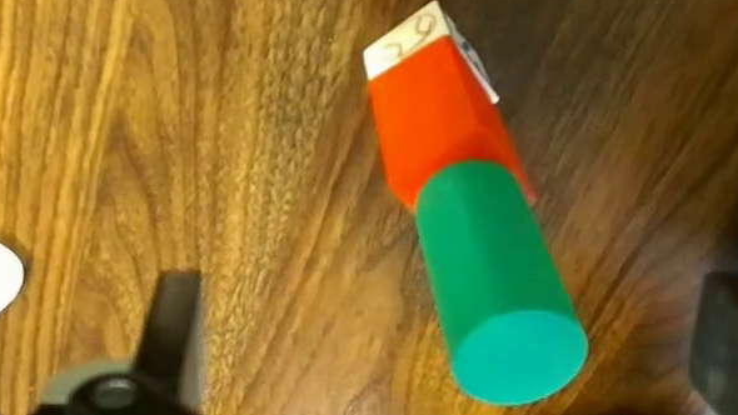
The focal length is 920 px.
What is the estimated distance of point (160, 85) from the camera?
317 millimetres

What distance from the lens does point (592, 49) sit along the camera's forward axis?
12.83 inches

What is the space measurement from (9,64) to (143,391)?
0.747ft

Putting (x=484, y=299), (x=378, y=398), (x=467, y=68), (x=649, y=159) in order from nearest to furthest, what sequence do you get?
1. (x=484, y=299)
2. (x=467, y=68)
3. (x=649, y=159)
4. (x=378, y=398)

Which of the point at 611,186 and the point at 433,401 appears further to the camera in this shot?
the point at 433,401

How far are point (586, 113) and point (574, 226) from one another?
2.01 inches

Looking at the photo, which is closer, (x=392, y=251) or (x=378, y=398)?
(x=392, y=251)

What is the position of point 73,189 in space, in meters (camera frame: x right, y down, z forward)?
(-0.112, -0.007, 0.337)

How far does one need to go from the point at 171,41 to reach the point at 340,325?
0.477 feet

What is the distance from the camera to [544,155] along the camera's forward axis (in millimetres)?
349

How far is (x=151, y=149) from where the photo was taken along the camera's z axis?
0.33m

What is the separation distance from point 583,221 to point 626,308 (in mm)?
53

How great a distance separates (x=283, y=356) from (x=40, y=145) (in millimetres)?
140

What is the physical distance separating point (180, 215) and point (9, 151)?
68mm

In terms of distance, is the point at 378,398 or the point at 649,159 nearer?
the point at 649,159

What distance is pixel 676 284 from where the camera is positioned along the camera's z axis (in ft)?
1.29

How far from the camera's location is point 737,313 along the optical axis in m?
0.15

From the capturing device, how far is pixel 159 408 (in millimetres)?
110

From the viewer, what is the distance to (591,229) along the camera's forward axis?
372 mm

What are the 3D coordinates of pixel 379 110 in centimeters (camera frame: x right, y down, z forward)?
(0.3, -2.9, 27.1)

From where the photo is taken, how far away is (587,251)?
378 mm

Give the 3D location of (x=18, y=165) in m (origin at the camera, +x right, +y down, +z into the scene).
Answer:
(-0.130, -0.016, 0.329)

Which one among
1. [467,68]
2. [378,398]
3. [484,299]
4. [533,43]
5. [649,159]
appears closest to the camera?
[484,299]
